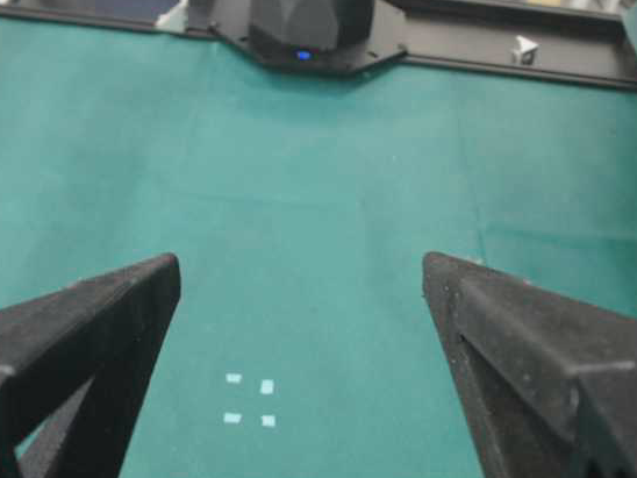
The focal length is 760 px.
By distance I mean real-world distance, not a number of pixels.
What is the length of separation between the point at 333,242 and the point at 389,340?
0.291 feet

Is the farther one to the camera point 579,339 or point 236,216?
point 236,216

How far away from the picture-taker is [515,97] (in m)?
0.682

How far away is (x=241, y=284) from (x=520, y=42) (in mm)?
415

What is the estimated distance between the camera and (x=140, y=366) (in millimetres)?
134

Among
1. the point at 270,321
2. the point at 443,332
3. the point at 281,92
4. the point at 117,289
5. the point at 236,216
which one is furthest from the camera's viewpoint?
the point at 281,92

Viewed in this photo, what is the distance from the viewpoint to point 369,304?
47.7 centimetres

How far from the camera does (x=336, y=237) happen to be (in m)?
0.518

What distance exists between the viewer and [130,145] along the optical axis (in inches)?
21.82

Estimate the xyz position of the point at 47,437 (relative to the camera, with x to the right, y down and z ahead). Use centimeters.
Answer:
(-4.3, 3.2, 12.0)

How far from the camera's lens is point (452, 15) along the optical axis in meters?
0.761

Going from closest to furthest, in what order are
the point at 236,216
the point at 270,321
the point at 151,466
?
the point at 151,466
the point at 270,321
the point at 236,216

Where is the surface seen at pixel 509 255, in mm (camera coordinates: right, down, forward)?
(134, 11, 533)

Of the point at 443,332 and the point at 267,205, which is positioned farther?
the point at 267,205

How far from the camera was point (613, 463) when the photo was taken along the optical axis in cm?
7.9

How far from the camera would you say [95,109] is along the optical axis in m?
0.580

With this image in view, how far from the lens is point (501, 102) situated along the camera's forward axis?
26.39 inches

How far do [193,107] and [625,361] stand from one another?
0.547m

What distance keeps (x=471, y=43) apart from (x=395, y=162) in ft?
0.664

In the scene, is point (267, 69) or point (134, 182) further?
point (267, 69)

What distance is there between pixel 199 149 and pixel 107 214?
10.1 cm

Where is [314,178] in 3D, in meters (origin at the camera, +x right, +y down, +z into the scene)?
(-0.003, -0.045, 0.563)

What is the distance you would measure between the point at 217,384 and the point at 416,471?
115 millimetres
